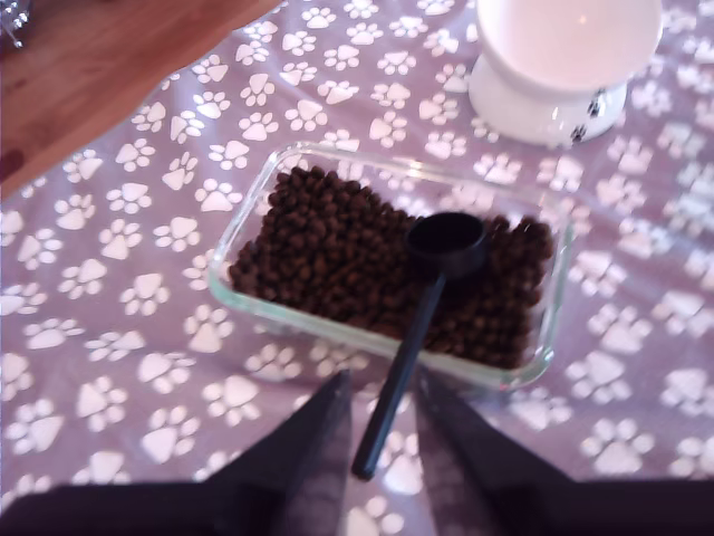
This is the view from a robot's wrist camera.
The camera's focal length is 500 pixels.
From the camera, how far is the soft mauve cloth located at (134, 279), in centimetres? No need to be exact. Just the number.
35
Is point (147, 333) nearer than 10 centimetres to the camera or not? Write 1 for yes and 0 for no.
0
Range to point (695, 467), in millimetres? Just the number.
262
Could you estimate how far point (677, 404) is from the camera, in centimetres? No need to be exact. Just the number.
28
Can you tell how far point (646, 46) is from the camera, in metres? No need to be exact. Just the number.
0.35
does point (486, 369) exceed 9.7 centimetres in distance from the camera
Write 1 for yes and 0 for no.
1
